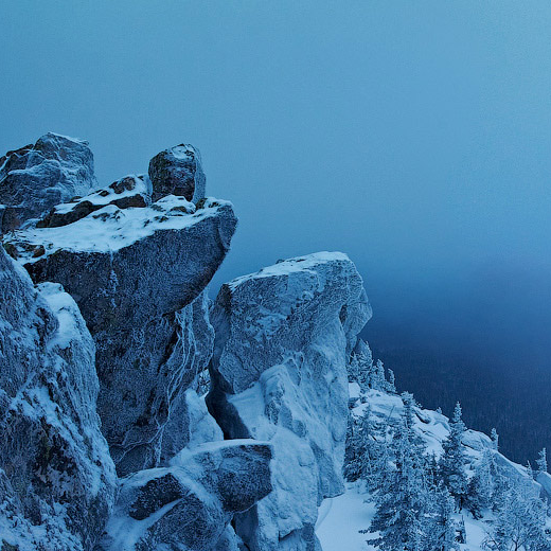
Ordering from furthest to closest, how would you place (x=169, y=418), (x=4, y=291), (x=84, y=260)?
(x=169, y=418), (x=84, y=260), (x=4, y=291)

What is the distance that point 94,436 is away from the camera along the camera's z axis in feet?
36.6

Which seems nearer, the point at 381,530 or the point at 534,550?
the point at 381,530

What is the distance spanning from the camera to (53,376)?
1016 cm

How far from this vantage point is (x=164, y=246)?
15.4m

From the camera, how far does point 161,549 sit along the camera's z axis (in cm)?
1248

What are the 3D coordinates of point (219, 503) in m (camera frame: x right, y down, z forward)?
(-1.65, 7.07, 14.45)

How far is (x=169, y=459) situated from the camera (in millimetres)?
18561

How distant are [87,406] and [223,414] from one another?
1810 cm

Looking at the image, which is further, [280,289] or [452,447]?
[452,447]

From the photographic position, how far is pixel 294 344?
1318 inches

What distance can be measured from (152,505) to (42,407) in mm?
5242

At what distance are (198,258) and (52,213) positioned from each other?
606cm

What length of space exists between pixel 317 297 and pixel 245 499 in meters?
20.8

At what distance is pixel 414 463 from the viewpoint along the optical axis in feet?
100

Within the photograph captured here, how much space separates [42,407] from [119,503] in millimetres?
4987

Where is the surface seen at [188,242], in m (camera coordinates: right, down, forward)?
(-2.60, -0.93, 15.72)

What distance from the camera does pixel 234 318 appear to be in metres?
30.0

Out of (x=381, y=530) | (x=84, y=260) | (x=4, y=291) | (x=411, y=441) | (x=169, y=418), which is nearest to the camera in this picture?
(x=4, y=291)

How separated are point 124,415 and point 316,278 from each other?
20.2m

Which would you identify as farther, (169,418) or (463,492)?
(463,492)

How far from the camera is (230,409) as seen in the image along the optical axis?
92.7ft

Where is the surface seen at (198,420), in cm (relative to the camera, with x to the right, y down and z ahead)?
(-349, 695, 2277)
